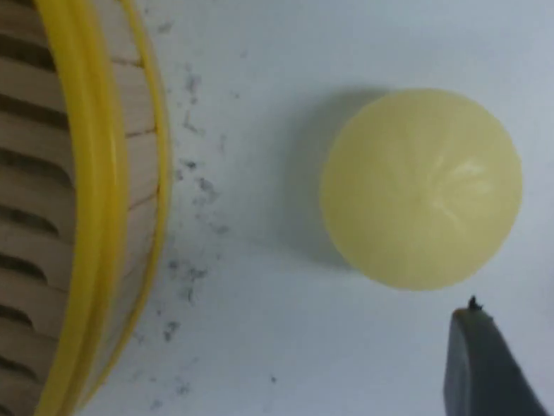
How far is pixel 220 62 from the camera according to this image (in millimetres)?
194

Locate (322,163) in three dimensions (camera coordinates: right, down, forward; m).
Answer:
(0.014, -0.014, 0.196)

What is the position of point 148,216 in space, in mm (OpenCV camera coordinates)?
(-34, 2, 171)

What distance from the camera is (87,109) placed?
0.132 metres

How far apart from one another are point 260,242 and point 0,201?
7.6 centimetres

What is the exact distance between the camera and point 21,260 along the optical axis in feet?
0.593

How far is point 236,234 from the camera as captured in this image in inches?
7.93

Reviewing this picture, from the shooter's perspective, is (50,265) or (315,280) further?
(315,280)

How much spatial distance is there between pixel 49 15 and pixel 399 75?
0.103 meters

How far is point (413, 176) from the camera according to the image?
6.33 inches

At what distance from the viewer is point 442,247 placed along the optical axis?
160 millimetres

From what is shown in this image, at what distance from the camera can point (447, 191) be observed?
6.25 inches

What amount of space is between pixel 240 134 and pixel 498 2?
0.085 m

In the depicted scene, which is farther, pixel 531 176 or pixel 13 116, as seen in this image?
pixel 531 176

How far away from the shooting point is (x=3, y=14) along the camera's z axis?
0.541ft

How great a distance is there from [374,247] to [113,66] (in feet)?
0.258

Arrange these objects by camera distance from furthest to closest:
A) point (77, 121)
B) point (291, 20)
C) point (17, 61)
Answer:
point (291, 20)
point (17, 61)
point (77, 121)

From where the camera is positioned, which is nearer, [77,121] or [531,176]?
[77,121]

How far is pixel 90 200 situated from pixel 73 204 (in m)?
0.043

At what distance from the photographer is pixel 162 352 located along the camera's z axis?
0.686ft

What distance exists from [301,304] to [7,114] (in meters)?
0.102

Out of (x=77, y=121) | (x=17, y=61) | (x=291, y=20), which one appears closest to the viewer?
(x=77, y=121)

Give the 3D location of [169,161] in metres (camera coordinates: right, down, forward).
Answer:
(-0.032, -0.014, 0.191)
